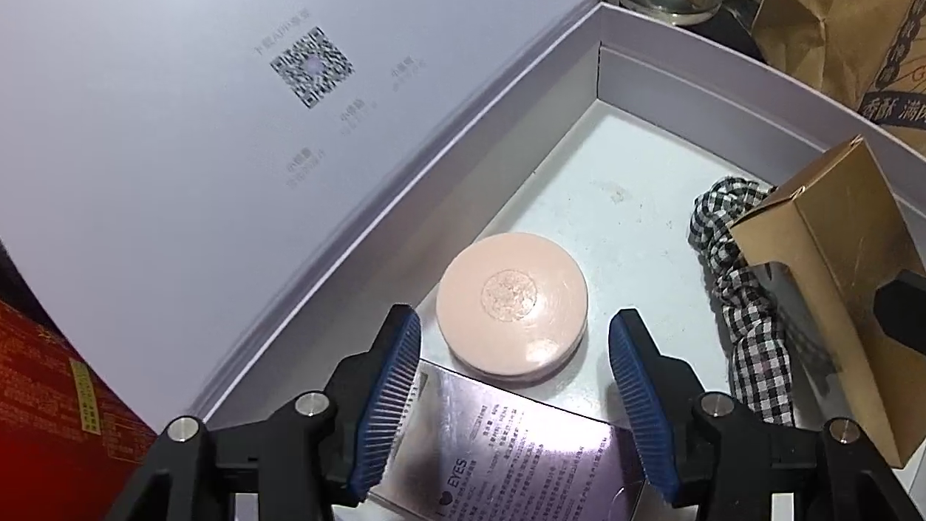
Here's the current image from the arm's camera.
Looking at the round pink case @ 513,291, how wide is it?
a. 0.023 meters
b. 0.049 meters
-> b. 0.049 meters
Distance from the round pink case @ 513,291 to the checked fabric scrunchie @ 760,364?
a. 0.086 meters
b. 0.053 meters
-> a. 0.086 meters
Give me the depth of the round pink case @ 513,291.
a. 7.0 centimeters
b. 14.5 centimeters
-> b. 14.5 centimeters
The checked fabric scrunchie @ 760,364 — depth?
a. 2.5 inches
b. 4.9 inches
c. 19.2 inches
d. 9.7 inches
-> b. 4.9 inches
